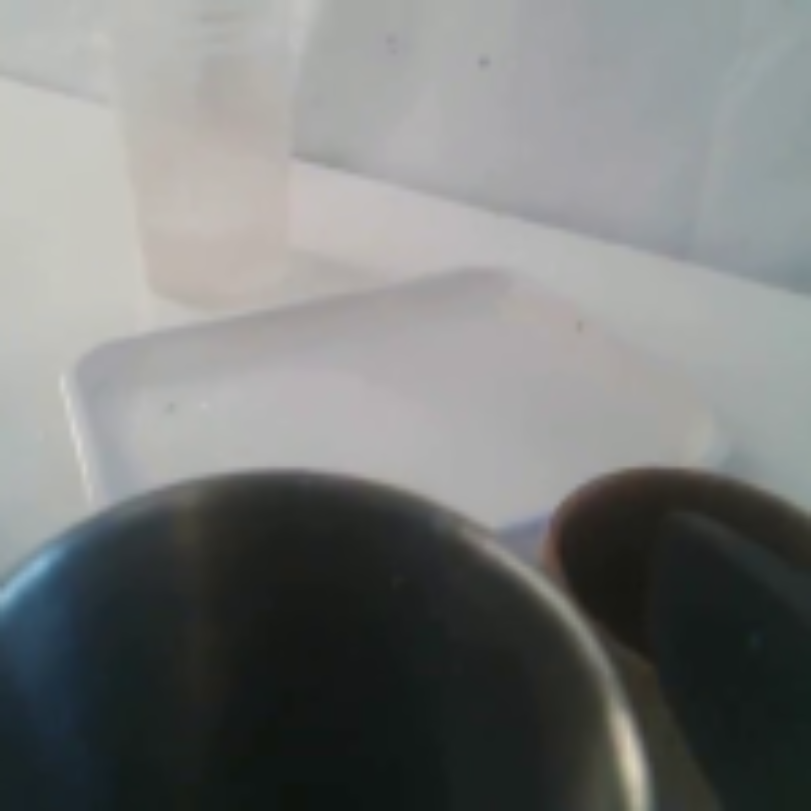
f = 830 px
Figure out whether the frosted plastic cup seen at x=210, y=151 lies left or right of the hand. Left.
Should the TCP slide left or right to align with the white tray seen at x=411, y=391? Right.
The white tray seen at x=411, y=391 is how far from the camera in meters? 0.371 m.
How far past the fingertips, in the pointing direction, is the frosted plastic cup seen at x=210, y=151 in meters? 0.335 m.
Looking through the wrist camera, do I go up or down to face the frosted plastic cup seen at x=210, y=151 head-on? Up.
